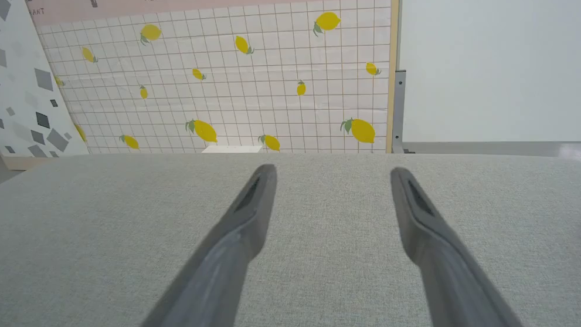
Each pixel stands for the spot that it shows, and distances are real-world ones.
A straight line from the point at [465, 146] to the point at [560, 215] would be 88.5 cm long.
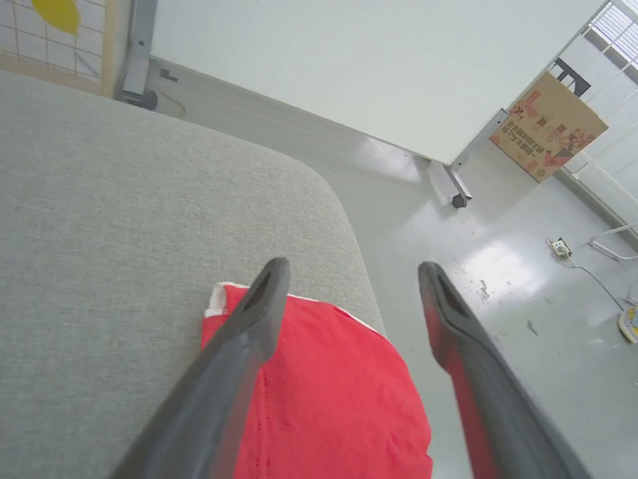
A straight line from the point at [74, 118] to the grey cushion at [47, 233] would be 12.2 cm long.
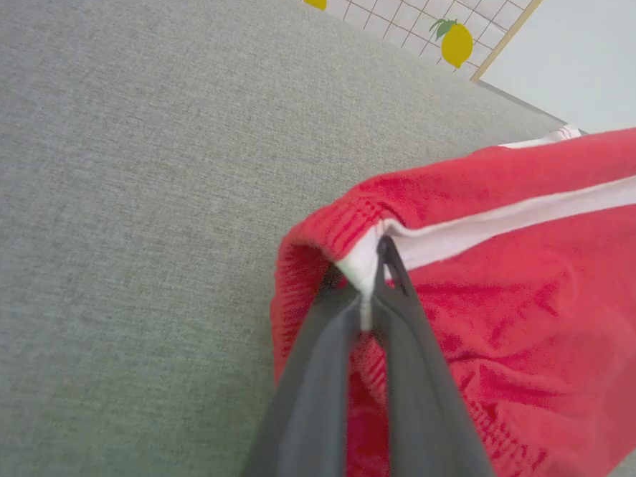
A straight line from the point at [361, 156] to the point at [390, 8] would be 69.5 cm long.
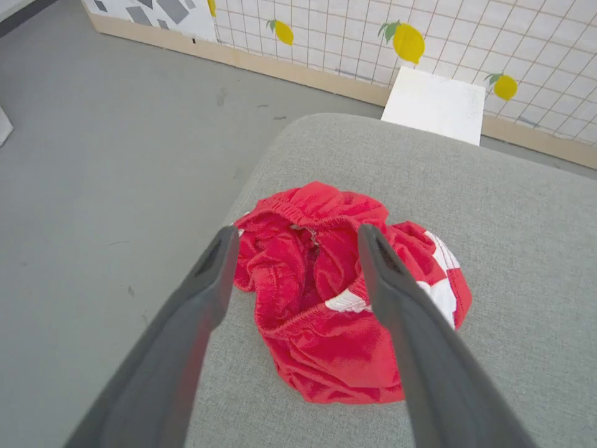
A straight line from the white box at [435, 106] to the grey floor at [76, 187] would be 93.1 cm long.
